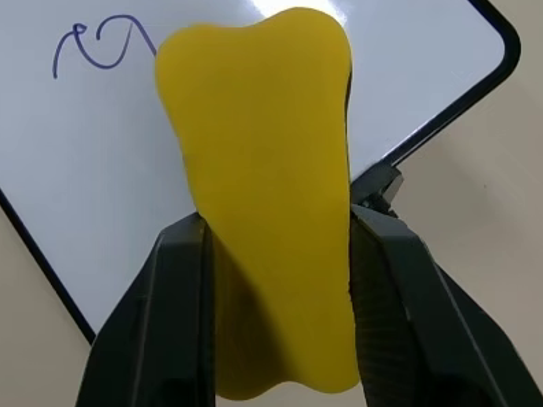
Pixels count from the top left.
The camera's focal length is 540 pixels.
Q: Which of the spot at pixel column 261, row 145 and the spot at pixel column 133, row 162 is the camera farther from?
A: spot at pixel column 133, row 162
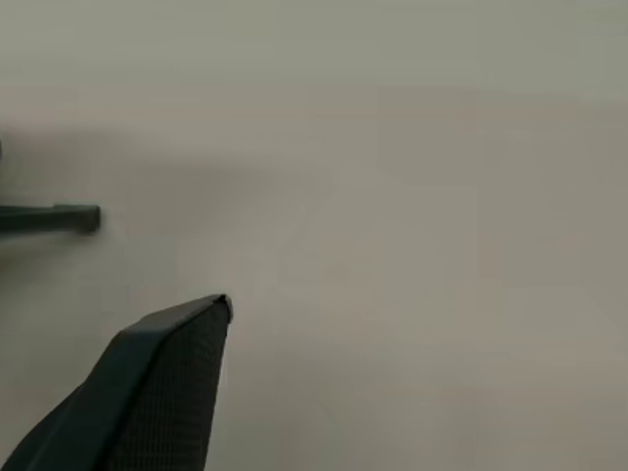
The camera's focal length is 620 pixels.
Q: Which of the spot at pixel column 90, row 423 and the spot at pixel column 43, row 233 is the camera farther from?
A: spot at pixel column 43, row 233
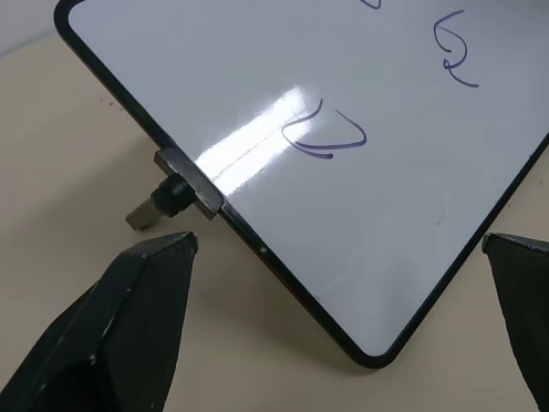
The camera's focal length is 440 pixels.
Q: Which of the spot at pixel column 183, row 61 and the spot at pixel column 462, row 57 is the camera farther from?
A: spot at pixel column 462, row 57
